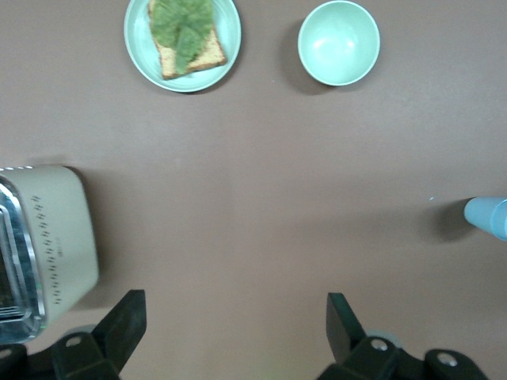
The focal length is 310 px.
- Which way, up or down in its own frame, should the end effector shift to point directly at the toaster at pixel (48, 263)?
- In the tool frame, pointing straight at the toaster at pixel (48, 263) requires the gripper to move down.
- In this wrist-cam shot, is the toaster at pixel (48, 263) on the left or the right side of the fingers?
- To reach the toaster at pixel (48, 263), the hand has to go left.
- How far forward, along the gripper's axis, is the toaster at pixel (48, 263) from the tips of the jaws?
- The axial distance from the jaws to the toaster at pixel (48, 263) is 27.5 cm.
